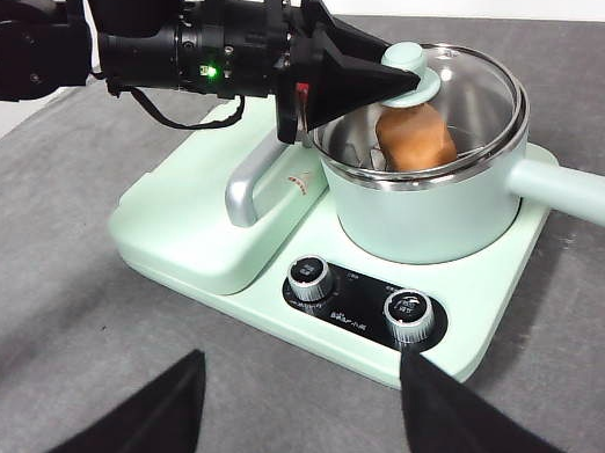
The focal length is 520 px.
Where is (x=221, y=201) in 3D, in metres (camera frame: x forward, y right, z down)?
(0.464, -0.072, -0.023)

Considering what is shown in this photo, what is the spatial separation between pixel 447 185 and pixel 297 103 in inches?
4.46

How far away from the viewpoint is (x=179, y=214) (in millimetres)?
467

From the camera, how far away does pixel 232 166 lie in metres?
0.496

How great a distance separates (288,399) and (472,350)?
15.0cm

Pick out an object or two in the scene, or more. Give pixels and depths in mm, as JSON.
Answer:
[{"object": "worktop", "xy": [35, 312], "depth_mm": 548}]

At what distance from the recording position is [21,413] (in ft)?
1.522

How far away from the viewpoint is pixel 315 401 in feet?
1.322

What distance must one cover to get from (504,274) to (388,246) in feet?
0.278

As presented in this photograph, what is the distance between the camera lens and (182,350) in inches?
18.45

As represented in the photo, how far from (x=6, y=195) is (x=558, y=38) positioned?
0.752 meters

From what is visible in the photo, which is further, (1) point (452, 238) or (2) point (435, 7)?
(2) point (435, 7)

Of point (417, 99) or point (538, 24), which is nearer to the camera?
point (417, 99)

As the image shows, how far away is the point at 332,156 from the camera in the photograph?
374 millimetres

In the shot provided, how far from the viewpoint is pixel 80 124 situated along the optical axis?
2.670 feet

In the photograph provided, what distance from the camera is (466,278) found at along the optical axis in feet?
1.259

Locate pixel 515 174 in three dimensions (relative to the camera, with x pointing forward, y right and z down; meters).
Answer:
(0.365, 0.147, -0.036)
